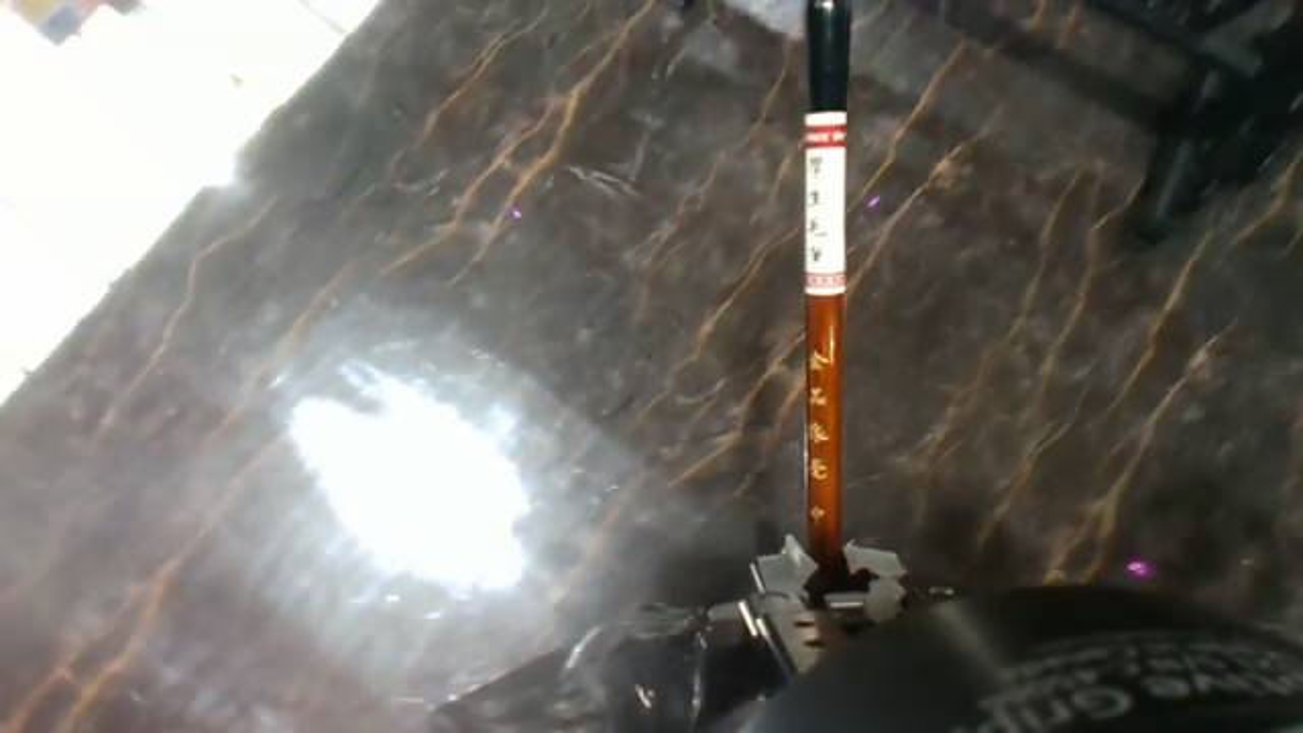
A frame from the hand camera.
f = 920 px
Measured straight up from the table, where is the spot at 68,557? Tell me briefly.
The spot at 68,557 is 0.0 in above the table.
